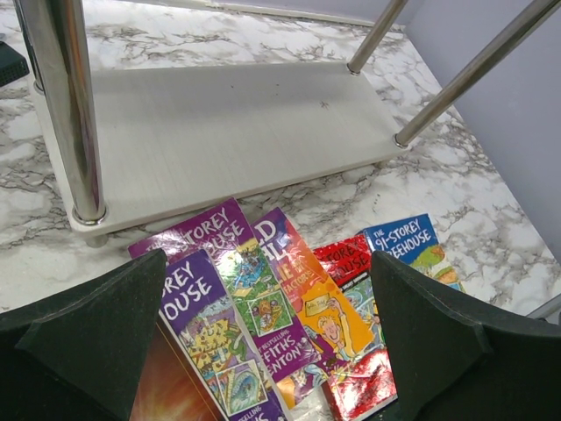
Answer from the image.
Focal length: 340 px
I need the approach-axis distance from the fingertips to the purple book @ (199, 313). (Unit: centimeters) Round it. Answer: About 6 cm.
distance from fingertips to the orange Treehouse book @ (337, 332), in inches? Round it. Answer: About 11 in.
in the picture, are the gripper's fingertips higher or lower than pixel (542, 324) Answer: Higher.
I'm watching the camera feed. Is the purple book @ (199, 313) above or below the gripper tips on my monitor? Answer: Below.
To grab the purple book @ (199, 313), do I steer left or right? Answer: Left.
